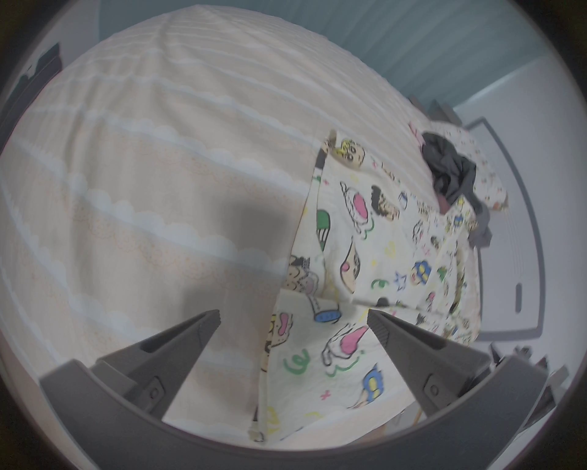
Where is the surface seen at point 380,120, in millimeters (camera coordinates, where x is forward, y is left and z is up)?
(303, -215, 280)

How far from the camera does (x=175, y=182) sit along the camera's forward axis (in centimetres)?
10.6

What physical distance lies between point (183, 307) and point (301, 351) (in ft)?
0.282

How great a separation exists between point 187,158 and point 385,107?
0.561 metres

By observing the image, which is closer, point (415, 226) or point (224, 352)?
point (224, 352)

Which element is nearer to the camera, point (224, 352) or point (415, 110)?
point (224, 352)

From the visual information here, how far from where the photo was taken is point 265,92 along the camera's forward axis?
0.169 m

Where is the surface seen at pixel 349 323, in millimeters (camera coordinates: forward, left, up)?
(111, -46, -70)

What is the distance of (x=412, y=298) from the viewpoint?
0.597 feet

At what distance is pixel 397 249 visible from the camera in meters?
0.182

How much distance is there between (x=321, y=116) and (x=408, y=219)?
8.18 inches

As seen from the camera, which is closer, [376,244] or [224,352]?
[224,352]

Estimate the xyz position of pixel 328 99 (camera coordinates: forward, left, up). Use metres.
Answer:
(0.223, -0.064, 0.239)

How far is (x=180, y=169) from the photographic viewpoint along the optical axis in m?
0.109

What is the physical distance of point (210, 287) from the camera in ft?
0.337

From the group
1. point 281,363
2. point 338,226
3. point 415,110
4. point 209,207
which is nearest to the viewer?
point 281,363

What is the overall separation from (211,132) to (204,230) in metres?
0.097

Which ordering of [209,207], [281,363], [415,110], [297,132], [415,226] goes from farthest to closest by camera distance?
[415,110], [415,226], [297,132], [209,207], [281,363]

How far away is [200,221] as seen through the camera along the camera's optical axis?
0.359ft

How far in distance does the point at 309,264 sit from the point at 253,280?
0.160 ft

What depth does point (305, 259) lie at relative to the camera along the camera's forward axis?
136 mm

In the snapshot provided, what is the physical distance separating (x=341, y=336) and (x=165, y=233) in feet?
0.502

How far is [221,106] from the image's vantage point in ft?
0.446
